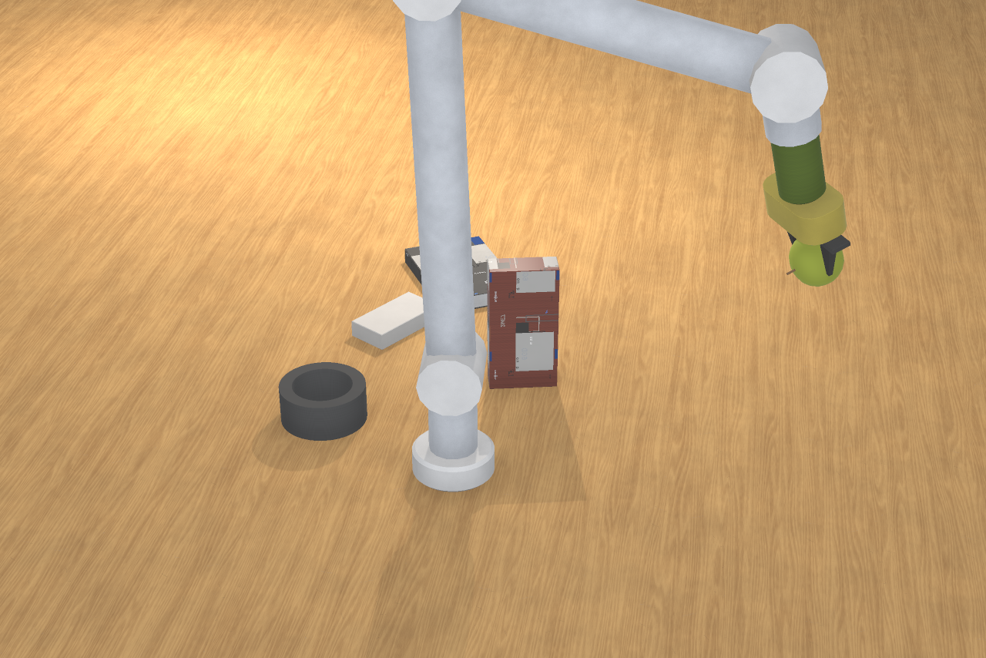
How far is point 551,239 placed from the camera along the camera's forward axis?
246.7 centimetres

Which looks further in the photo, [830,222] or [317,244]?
[317,244]

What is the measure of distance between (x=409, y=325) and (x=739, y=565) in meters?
0.636

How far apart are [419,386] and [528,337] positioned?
267mm

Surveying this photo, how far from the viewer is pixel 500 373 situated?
208.1 cm

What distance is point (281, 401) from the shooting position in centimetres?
199.5

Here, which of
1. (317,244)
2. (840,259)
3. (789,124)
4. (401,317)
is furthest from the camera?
(317,244)

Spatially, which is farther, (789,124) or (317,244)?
(317,244)

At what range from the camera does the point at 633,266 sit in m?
2.388

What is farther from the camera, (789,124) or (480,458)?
(480,458)

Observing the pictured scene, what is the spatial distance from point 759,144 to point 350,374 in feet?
3.467

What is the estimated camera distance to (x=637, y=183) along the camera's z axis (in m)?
2.643

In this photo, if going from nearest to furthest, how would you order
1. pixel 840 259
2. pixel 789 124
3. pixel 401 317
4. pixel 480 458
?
1. pixel 789 124
2. pixel 840 259
3. pixel 480 458
4. pixel 401 317

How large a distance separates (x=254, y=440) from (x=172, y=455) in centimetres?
10.2

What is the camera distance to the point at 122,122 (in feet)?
9.400

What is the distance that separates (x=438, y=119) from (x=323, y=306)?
0.659 meters

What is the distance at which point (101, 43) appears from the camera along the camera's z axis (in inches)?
126.76

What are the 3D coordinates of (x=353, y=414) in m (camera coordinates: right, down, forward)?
(-0.172, 0.106, 1.992)

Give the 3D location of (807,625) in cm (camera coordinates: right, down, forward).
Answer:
(33.0, 31.1, 168.9)

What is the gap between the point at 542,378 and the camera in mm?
2090

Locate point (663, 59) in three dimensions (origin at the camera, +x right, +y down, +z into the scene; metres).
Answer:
(0.170, -0.268, 1.600)

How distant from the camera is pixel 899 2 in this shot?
3.442 meters

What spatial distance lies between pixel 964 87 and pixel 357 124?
44.81 inches
